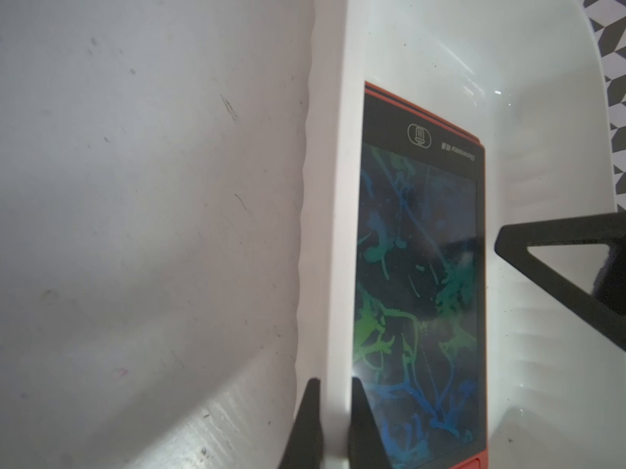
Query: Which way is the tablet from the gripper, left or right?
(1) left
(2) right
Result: (2) right
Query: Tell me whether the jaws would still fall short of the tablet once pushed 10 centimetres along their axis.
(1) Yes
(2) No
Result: (2) No
